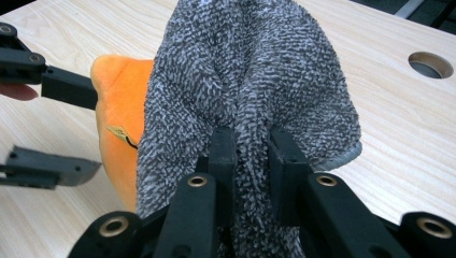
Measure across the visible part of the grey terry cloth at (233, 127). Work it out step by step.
Physical size ≈ 9.2 cm
Opposite edges: (145, 124), (359, 132)
Apparent size = √((359 − 145)² + (132 − 124)²) = 214 px
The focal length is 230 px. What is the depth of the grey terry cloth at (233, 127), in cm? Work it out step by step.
Distance = focal length × physical size / apparent size = 230 × 9.2 / 214 = 9.9 cm
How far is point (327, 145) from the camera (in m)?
0.098
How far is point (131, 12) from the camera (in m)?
0.362
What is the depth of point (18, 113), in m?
0.256
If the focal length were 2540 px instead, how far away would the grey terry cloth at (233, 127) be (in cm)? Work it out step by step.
Distance = focal length × physical size / apparent size = 2540 × 9.2 / 214 = 109.2 cm
